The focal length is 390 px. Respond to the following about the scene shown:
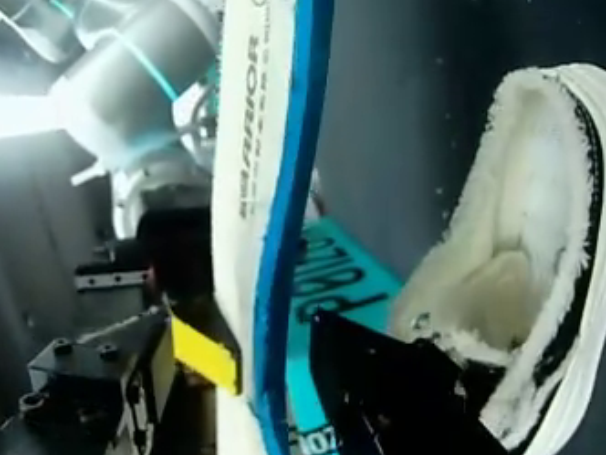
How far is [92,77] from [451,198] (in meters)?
0.321

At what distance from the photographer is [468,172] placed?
0.839 ft

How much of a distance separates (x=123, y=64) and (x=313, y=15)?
11.48 inches

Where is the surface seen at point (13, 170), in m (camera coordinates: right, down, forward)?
(-2.708, -0.466, 2.871)

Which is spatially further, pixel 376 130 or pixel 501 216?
pixel 376 130

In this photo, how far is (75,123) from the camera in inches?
11.49

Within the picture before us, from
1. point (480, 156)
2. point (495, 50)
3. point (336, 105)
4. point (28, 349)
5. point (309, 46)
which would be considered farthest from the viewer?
point (28, 349)

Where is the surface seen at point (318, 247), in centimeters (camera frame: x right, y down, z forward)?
(2.5, 3.2, 61.7)

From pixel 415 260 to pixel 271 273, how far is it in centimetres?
33.3

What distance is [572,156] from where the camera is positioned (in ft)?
0.353

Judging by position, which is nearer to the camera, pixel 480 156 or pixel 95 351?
pixel 95 351

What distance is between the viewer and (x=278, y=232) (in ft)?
0.256

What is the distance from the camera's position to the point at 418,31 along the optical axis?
25.5 centimetres

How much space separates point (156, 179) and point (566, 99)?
27.1 centimetres

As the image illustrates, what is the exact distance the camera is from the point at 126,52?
0.944 ft

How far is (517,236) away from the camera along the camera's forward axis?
179 mm

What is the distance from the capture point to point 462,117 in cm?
24.1

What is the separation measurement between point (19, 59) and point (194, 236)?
4216mm

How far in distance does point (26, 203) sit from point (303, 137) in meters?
4.039

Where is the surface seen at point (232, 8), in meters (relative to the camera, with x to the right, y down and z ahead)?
(-0.020, -0.067, 0.104)

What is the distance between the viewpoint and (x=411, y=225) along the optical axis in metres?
0.382

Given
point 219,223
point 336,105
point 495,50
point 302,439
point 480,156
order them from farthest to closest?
point 336,105
point 302,439
point 495,50
point 480,156
point 219,223

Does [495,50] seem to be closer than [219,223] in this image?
No
